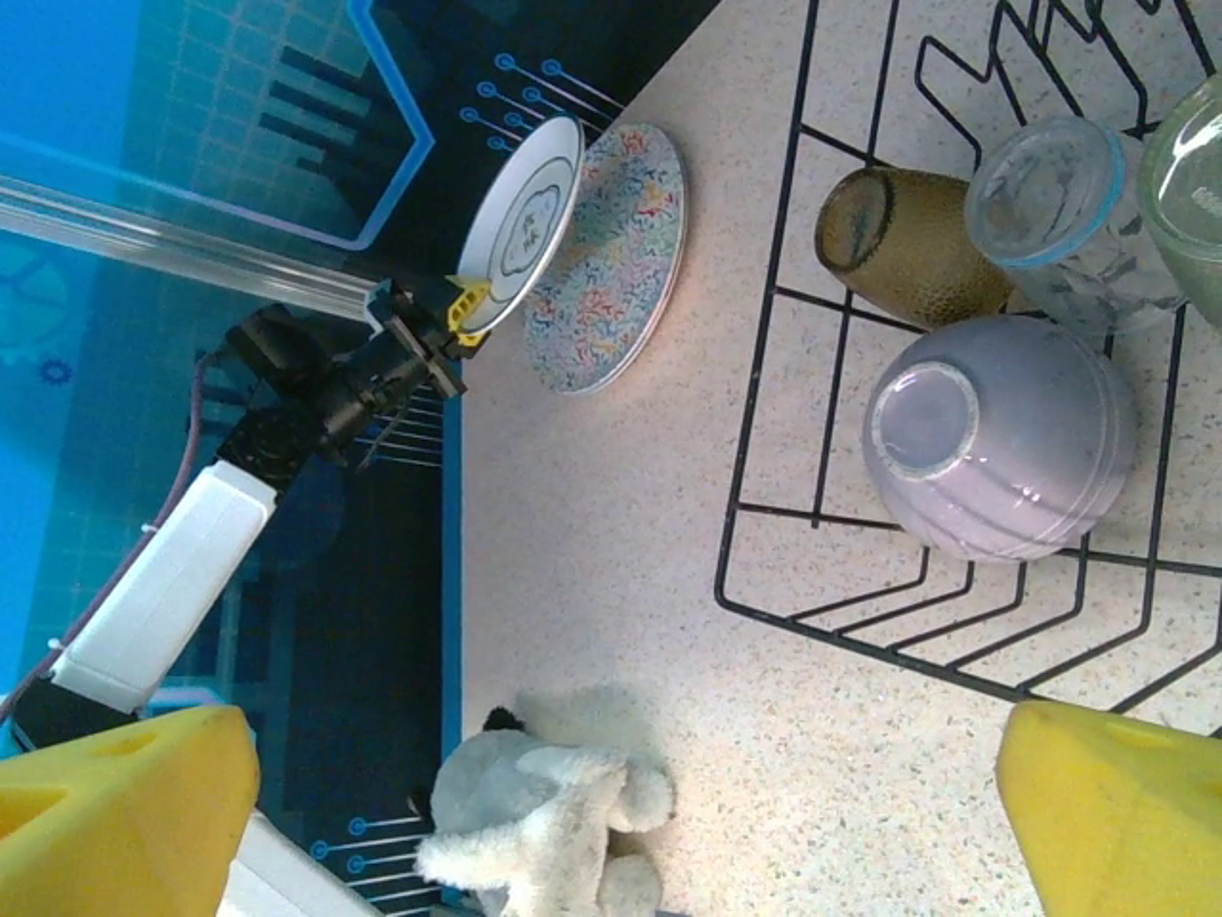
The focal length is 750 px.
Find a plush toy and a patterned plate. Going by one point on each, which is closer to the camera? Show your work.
Plush toy: pixel (524, 810), depth ≈ 48.3 cm
Patterned plate: pixel (596, 304), depth ≈ 69.2 cm
Comparison: 48.3 < 69.2
Closer: plush toy
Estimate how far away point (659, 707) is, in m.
0.562
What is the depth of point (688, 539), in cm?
56.4
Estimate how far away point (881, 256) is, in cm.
34.1
